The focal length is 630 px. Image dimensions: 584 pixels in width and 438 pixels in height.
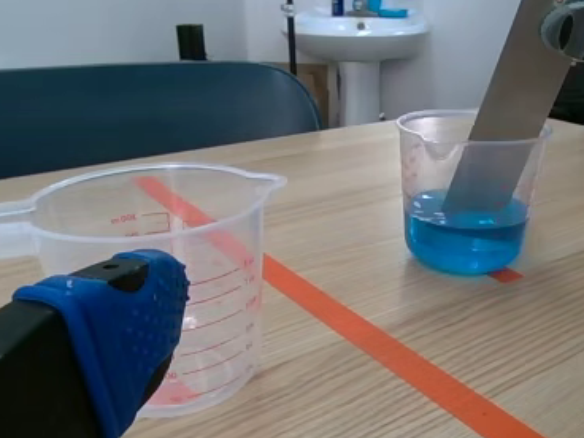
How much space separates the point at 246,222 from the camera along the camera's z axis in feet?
0.795

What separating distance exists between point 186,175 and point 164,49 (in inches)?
85.86

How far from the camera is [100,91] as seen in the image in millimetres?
721

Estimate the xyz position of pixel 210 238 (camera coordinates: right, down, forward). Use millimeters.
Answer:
(-28, 8, 229)

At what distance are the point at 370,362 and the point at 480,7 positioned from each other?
7.971 feet

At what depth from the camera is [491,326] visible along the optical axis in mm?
321

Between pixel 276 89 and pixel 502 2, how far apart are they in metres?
1.970

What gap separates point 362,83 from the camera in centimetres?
251.7

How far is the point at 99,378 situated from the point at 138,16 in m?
2.330

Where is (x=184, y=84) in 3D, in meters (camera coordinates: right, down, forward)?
(-0.118, -0.150, 0.750)

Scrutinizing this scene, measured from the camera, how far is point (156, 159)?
2.109ft

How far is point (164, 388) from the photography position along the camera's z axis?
25.4 cm

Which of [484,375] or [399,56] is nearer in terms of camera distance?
[484,375]

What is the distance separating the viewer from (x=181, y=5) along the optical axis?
2388 millimetres

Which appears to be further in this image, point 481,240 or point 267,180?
point 481,240

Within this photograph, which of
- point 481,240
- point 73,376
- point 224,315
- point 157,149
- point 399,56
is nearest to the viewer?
point 73,376

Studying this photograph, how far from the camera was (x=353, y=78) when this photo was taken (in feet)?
8.233

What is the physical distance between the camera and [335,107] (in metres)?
2.717

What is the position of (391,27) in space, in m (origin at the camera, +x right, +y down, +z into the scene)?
(0.377, -0.713, 2.397)

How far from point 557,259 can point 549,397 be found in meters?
0.161

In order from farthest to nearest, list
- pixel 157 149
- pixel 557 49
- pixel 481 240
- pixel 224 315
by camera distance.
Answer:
pixel 157 149 → pixel 481 240 → pixel 557 49 → pixel 224 315

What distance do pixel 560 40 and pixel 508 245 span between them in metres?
0.117

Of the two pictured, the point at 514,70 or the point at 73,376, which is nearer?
the point at 73,376
